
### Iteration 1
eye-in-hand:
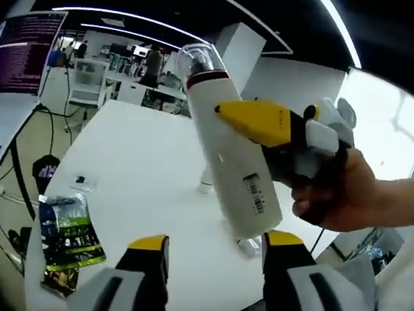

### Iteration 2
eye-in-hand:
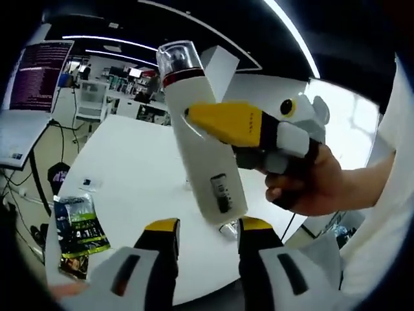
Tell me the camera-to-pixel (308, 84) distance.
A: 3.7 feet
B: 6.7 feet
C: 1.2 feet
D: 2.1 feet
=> B
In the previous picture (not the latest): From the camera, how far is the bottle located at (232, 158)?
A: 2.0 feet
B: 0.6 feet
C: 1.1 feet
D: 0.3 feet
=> D
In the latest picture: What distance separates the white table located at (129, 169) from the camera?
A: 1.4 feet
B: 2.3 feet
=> A
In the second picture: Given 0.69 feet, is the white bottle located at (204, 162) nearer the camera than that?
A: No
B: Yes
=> B
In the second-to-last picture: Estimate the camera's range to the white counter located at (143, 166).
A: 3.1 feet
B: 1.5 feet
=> B
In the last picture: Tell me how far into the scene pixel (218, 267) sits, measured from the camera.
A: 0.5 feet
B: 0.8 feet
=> B
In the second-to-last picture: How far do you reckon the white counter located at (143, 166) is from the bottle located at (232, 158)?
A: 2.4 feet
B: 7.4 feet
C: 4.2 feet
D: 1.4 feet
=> D
